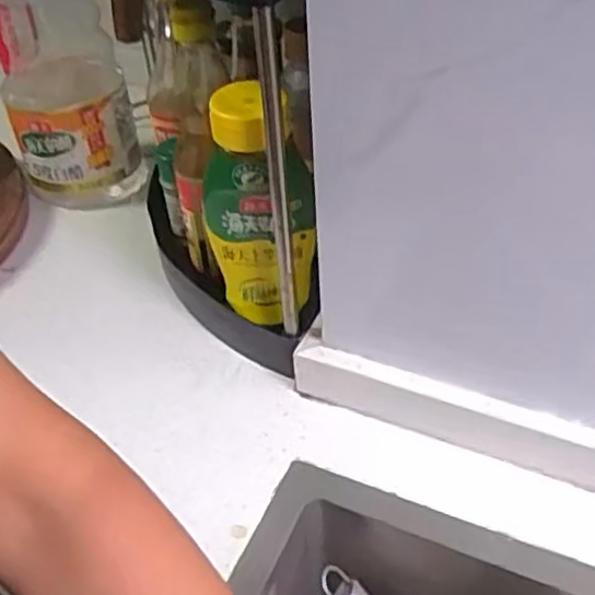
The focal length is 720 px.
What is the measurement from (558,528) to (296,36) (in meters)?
0.379

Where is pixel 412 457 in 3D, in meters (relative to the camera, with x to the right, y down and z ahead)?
(0.083, 0.115, 0.520)

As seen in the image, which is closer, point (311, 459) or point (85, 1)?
point (311, 459)

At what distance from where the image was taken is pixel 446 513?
491 mm

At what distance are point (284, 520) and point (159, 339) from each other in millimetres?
210

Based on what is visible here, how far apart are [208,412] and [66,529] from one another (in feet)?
0.836

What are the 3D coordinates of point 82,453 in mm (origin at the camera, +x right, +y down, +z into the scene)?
(-97, 71, 333)

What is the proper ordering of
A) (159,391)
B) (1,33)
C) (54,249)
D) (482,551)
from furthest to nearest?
(54,249)
(1,33)
(159,391)
(482,551)

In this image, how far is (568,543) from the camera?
0.467 metres

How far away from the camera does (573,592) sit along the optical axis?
0.447 m

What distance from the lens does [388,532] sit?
49.5 centimetres

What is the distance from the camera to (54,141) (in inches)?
27.89

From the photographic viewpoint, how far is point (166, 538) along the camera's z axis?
13.04 inches

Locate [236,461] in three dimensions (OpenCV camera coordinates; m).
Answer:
(-0.044, 0.119, 0.533)

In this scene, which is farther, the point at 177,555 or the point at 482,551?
the point at 482,551

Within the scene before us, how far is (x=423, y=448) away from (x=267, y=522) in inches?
4.87

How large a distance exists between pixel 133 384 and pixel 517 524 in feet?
1.046

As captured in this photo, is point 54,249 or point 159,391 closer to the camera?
point 159,391

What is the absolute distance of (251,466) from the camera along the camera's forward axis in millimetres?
528

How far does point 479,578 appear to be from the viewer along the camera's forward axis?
18.79 inches

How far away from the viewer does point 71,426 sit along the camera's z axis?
0.339 meters

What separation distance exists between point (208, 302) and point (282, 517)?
0.187 m

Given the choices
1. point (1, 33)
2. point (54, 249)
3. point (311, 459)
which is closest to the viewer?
point (311, 459)
